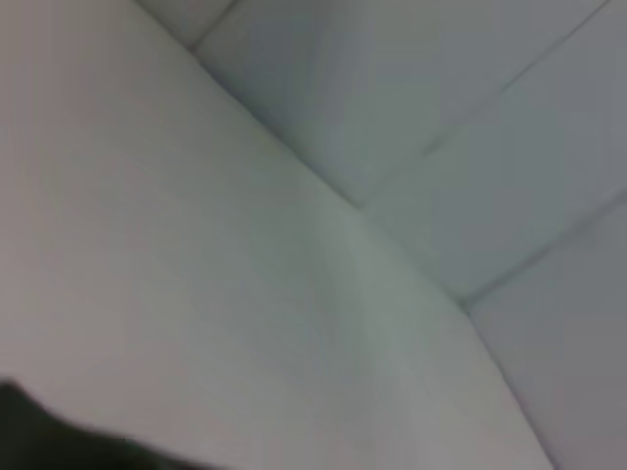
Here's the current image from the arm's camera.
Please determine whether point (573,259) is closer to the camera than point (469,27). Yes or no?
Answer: No.
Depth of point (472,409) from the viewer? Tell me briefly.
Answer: That's 74.3 cm.
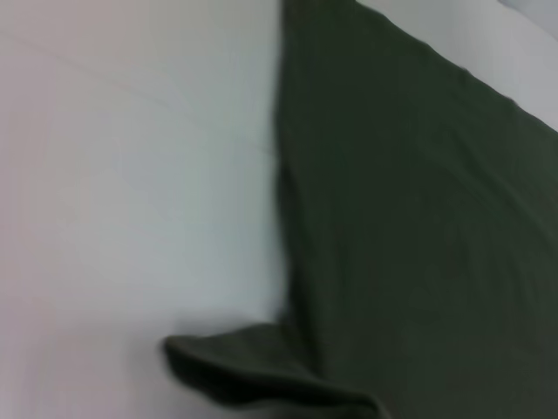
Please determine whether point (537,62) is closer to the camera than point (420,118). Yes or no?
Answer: No.
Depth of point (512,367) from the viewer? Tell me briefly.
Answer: That's 41.5 cm.
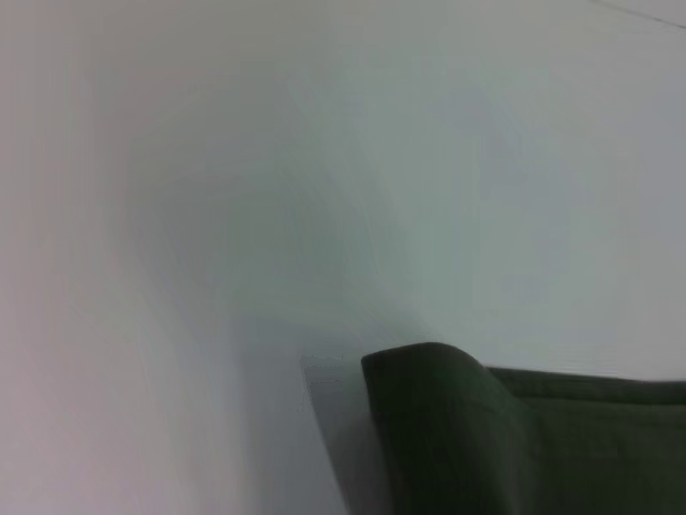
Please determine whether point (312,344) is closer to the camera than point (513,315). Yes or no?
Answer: Yes.
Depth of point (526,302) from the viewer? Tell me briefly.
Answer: That's 27.5 cm.
